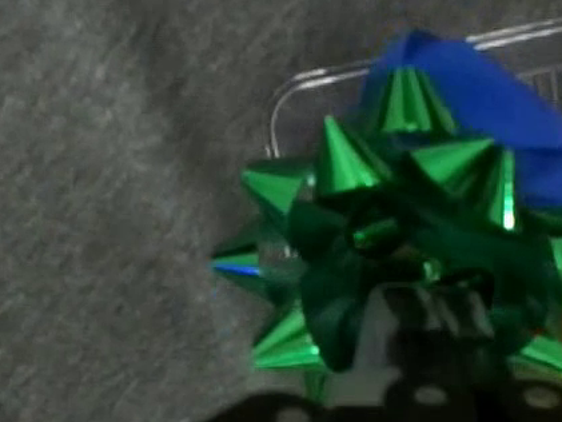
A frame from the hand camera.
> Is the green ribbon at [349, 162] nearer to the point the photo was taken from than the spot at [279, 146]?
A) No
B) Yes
B)
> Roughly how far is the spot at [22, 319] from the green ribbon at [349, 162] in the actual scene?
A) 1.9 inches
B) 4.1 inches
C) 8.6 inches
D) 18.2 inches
B)
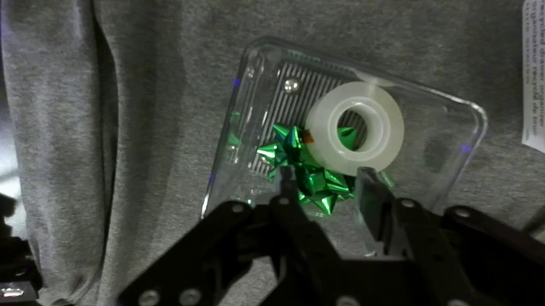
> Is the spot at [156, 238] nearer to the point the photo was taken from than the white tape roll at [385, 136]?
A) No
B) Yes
A)
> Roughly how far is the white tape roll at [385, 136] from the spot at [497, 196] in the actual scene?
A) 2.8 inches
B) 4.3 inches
B)
